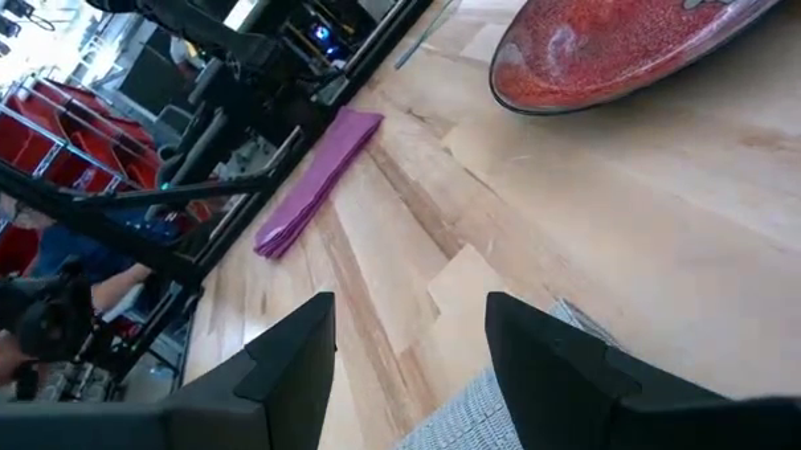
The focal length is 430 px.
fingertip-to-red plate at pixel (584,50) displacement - Right by 139 millimetres, then up by 75 millimetres, then forward by 236 millimetres.
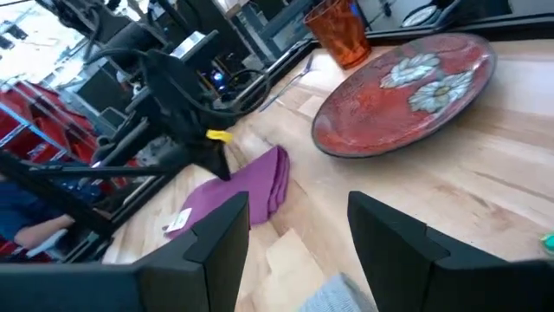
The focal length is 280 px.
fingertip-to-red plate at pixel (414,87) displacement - Right by 160 millimetres, then up by 15 millimetres, then forward by 256 millimetres.
